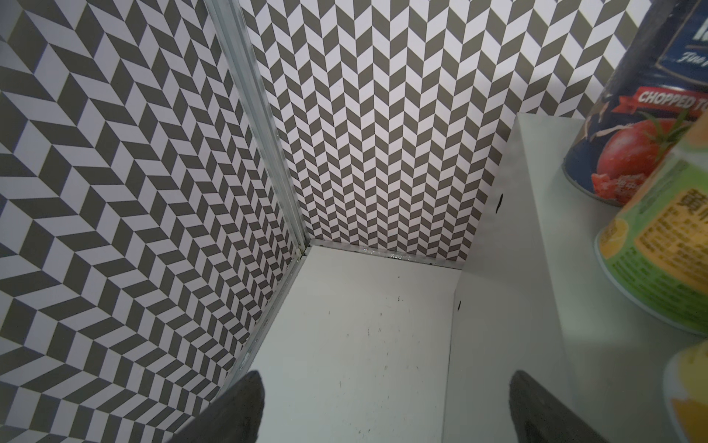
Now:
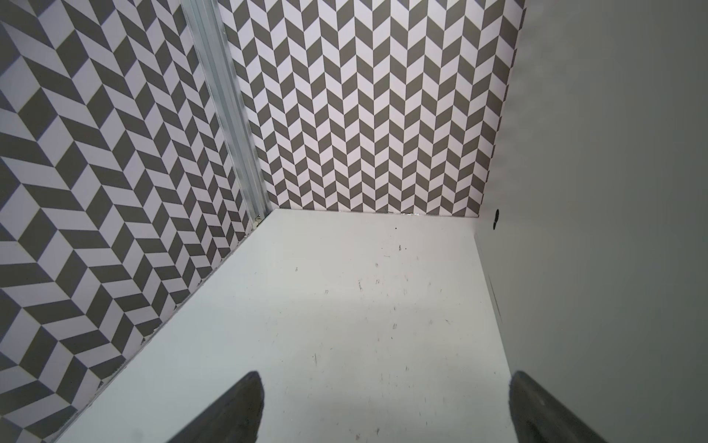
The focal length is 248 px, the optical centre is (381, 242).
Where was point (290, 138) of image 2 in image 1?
[323, 198]
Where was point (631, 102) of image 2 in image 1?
[479, 358]
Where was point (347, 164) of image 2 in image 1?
[366, 218]
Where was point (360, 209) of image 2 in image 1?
[375, 246]
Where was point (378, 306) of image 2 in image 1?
[377, 350]
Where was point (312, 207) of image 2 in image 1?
[339, 241]
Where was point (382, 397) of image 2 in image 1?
[373, 413]
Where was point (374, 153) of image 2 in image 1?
[387, 215]
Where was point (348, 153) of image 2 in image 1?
[367, 212]
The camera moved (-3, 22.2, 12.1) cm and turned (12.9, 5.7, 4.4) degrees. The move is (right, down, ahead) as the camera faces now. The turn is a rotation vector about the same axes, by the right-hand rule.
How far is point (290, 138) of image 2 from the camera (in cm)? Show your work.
In image 1: (323, 198)
Lens distortion: small
Corrected for the turn = (323, 198) rotated by (-12.9, -5.7, -4.4) degrees = (296, 259)
Shift in y = 259 - 138 = 121 px
Pixels from centre = 259 - 242 = 17 px
Depth = (focal length · move down - pixels from centre · move ahead) / shift = (248 · 22.2 - 17 · 12.1) / 121 = (5505.6 - 205.7) / 121 = 5299.9 / 121 = 43.8 cm
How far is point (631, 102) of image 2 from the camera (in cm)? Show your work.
In image 1: (479, 358)
Lens distortion: small, but non-square pixels can throw off triangulation
Depth by eye ≈ 11.5 cm
